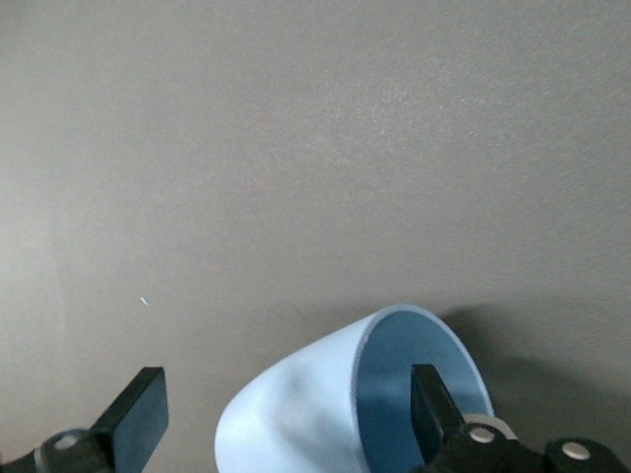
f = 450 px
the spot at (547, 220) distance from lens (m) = 0.163
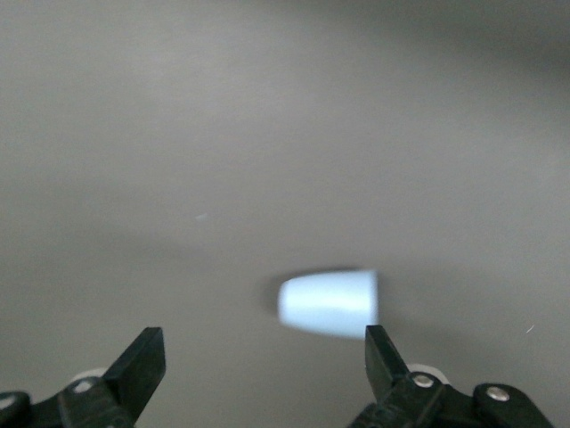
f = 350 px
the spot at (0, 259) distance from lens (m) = 0.505
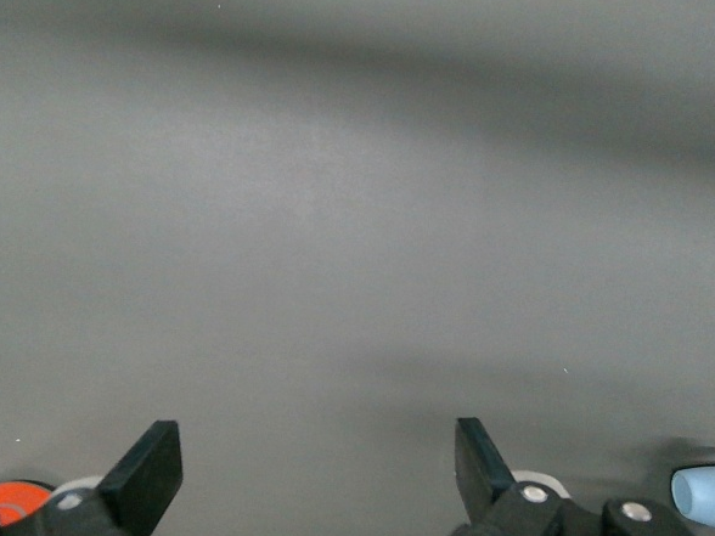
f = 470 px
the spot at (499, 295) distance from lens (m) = 0.592
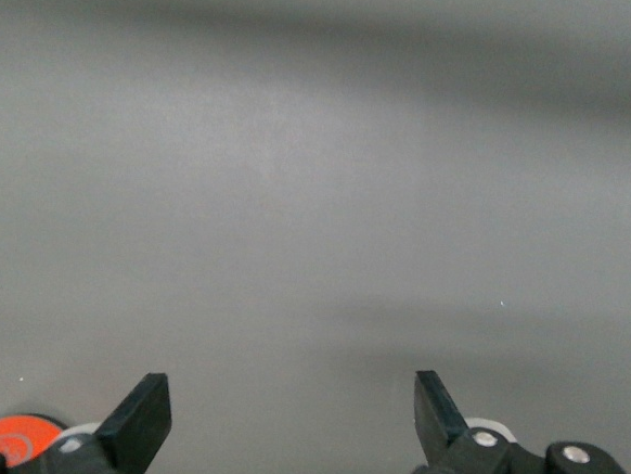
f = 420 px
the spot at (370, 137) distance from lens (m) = 0.582
